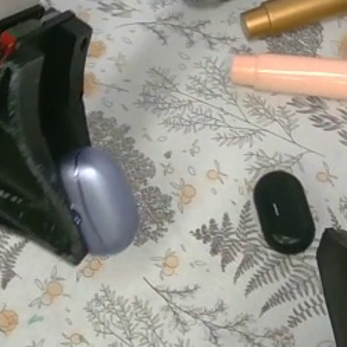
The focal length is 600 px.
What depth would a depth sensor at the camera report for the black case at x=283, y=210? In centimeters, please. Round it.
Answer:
46 cm
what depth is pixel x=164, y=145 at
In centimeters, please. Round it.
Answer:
51 cm
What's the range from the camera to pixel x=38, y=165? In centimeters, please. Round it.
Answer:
30 cm
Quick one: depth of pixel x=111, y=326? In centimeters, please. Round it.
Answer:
46 cm
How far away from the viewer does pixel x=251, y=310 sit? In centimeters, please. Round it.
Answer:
45 cm
